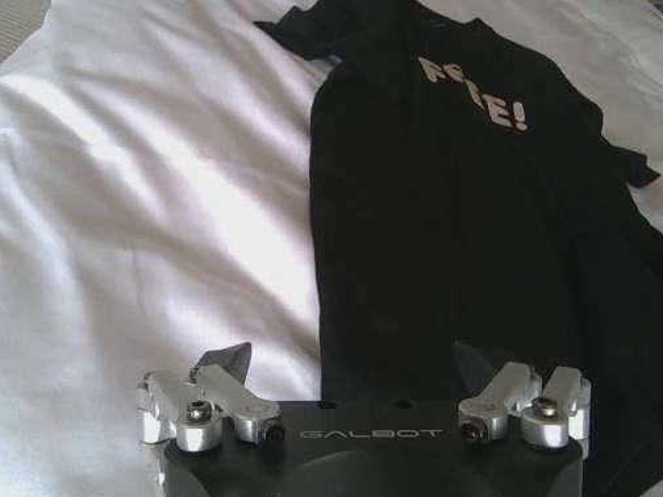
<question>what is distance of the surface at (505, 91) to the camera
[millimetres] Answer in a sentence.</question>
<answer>I'd estimate 675 mm.</answer>
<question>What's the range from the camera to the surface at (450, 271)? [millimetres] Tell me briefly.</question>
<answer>Depth: 356 mm.</answer>
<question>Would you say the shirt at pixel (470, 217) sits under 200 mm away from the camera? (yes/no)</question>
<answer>No</answer>
